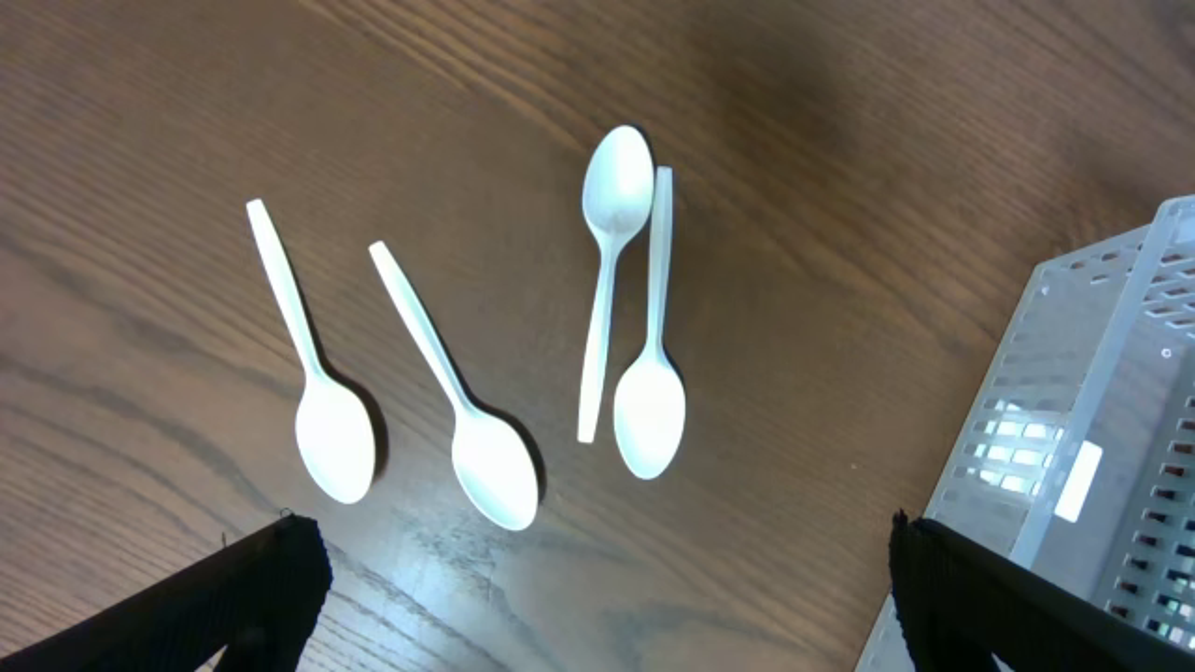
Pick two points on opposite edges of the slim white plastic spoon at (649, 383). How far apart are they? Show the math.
Actual size ≈ 13.4 cm
Endpoints: (649, 228), (649, 478)
Apparent size = 478 - 228 = 250 px
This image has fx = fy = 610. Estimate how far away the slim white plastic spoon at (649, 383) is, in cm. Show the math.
Depth = focal length · actual size / apparent size = 610 · 13.4 / 250 = 32.7 cm
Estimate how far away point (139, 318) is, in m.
0.32
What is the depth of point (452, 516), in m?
0.32
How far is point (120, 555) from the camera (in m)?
0.31
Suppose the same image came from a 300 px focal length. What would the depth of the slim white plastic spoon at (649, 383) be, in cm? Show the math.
Depth = focal length · actual size / apparent size = 300 · 13.4 / 250 = 16.1 cm
